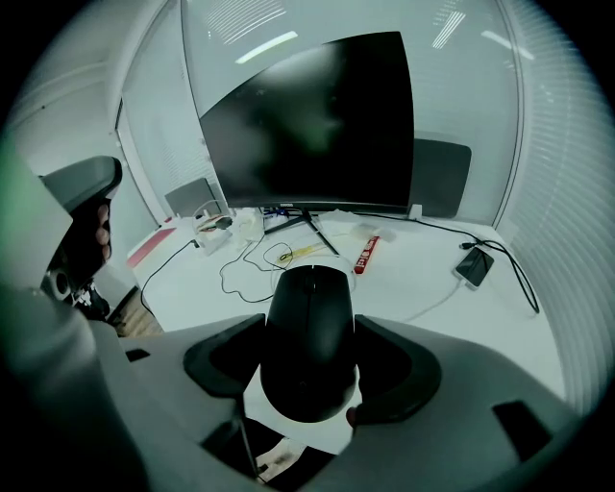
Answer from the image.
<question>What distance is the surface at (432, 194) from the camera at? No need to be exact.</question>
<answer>Close to 0.35 meters.</answer>
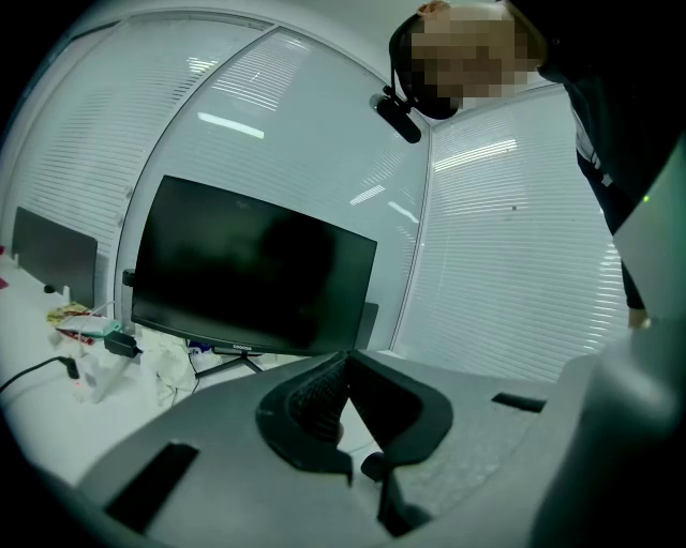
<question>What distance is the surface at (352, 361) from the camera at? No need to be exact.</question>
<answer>Close to 0.10 meters.</answer>
